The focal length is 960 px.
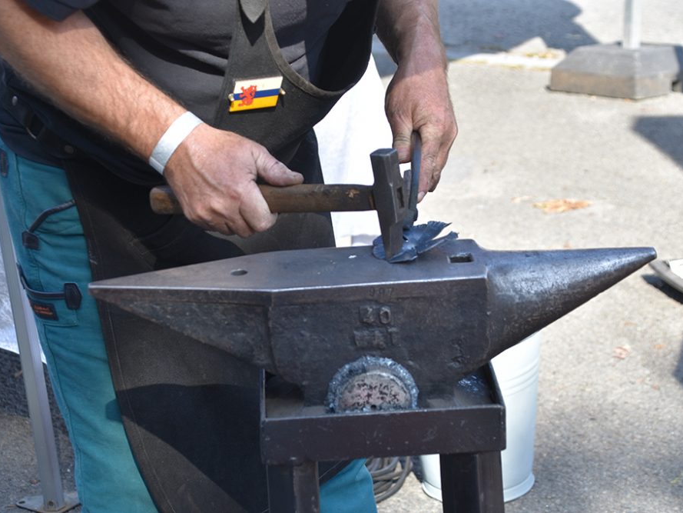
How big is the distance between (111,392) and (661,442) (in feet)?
6.16

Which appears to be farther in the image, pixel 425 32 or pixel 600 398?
pixel 600 398

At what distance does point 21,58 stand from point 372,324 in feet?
2.20

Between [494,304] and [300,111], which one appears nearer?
[494,304]

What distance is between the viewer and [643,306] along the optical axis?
148 inches

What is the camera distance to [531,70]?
23.2ft

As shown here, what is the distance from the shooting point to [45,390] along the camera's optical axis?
2.69 meters

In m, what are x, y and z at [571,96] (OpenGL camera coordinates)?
(1.53, 1.07, -6.41)

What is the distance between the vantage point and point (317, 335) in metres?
1.41

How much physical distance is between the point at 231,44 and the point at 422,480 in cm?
173

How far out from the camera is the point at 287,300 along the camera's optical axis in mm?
1368

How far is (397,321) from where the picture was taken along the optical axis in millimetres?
1401

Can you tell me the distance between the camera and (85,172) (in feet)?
5.59

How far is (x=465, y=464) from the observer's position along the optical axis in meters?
1.52

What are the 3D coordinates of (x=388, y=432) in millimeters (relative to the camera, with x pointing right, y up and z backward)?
(68, -255, -1390)

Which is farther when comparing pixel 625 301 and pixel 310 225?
pixel 625 301

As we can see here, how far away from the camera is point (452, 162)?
5424mm

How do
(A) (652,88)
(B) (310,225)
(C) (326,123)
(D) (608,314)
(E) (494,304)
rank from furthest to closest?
(A) (652,88) → (D) (608,314) → (C) (326,123) → (B) (310,225) → (E) (494,304)

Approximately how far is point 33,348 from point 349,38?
135 centimetres

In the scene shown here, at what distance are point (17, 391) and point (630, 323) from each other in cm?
225

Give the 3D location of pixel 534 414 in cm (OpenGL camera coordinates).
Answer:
(55, -45, -273)

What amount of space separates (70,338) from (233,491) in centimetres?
47

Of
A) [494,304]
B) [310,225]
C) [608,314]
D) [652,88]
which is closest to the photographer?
[494,304]
